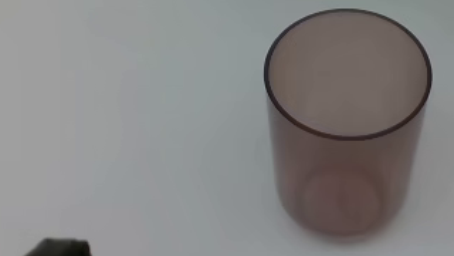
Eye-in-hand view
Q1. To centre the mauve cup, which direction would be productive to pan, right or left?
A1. right

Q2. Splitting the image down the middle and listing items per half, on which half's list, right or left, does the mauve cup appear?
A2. right

